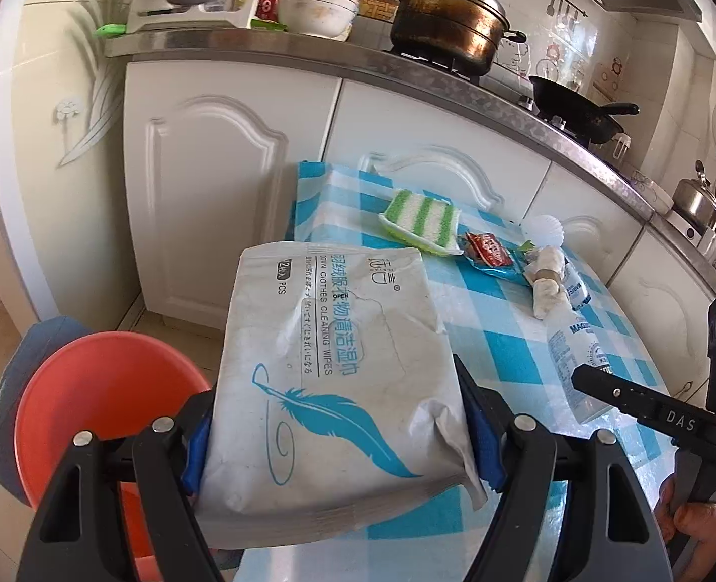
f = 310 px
> Has the spot at pixel x=509, y=249 got more than 30 inches of space between it and the camera? (yes/no)
no
> how far away is the spot at pixel x=434, y=465 from the camera in this shot
3.0 inches
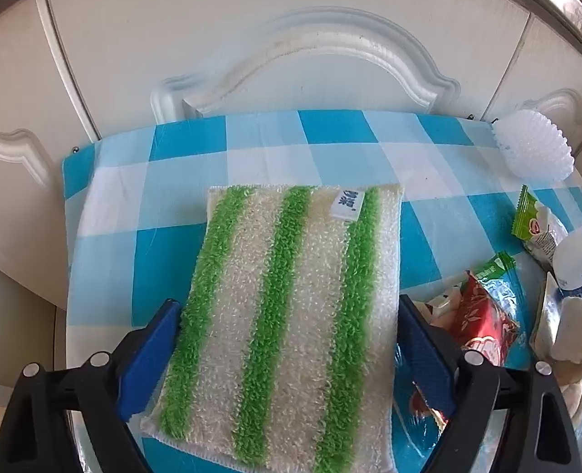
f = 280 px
> Has the spot at pixel x=406, y=207 got more than 3 inches of space between it and the camera? (yes/no)
yes
> how far away is the spot at pixel x=150, y=157 from the camera in this shot
6.7 inches
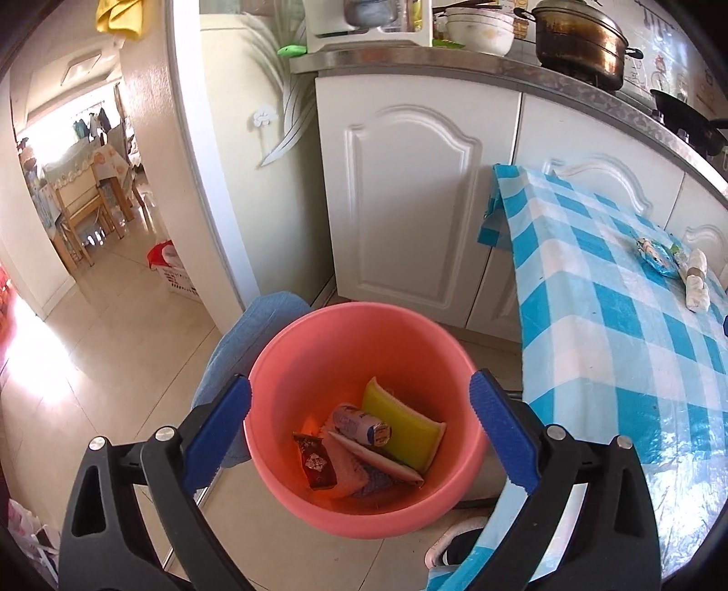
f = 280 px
> Has the spot at pixel x=431, y=259 got more than 10 inches of space between it and the camera? (yes/no)
yes
> how far away is the spot at pixel x=337, y=317 from the camera in this shot
11.6 inches
